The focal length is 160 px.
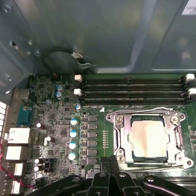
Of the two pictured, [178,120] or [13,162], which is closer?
[13,162]

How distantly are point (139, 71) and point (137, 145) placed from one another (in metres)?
0.102

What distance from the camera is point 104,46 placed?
181mm

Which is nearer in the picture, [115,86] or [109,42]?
[109,42]

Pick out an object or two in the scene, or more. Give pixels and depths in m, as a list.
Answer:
- cpu (148, 138): 0.192 m

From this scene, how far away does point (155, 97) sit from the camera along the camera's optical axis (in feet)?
0.708

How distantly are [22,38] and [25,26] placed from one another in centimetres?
1.4

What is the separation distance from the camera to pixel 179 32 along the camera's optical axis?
6.16 inches

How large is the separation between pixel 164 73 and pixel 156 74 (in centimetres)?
1.2

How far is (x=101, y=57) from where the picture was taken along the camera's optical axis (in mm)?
202

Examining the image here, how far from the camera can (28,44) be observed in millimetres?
168

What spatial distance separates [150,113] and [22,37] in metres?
0.169

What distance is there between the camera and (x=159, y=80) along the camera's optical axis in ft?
0.732

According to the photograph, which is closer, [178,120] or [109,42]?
[109,42]

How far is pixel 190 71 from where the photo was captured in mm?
223

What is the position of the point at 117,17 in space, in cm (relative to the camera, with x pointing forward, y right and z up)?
(14.3, 1.8, 7.1)

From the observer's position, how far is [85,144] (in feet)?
0.651

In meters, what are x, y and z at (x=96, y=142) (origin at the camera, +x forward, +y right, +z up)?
(0.196, -0.002, -0.054)
